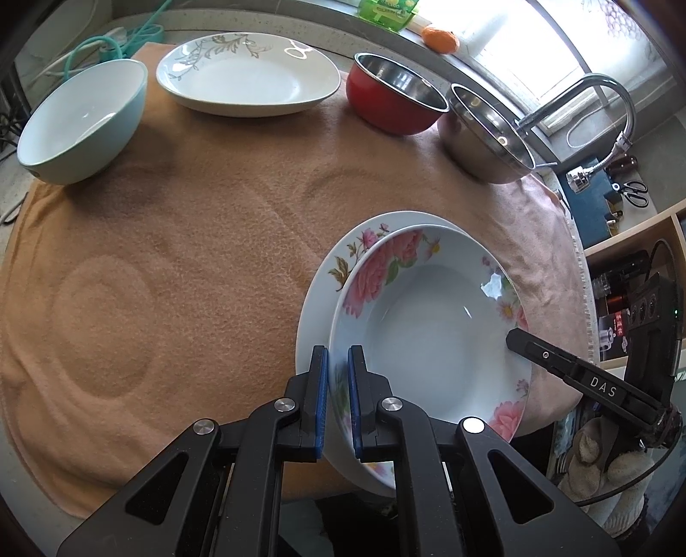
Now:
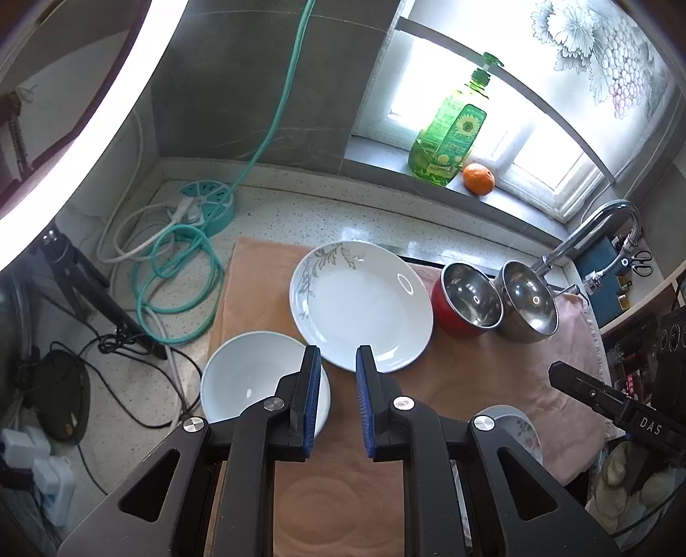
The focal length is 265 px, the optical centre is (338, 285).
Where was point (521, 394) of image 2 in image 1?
[484, 243]
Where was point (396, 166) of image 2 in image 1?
[340, 9]
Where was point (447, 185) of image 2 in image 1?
[399, 32]
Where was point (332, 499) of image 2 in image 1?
[118, 301]
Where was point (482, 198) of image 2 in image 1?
[444, 57]
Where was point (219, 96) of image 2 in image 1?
out of view
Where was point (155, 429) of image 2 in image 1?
[9, 223]
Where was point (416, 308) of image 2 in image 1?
[319, 84]
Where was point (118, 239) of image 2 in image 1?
[52, 78]
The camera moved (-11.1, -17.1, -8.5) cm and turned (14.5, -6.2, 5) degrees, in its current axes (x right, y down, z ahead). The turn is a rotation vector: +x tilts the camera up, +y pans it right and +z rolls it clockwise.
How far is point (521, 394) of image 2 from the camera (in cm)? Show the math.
Match in image 1: (484, 243)
Lens distortion: too large to triangulate
Depth ≈ 32.1 cm
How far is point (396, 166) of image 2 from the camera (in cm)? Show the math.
Match in image 1: (340, 9)
Lens distortion: too large to triangulate
Depth ≈ 46.0 cm
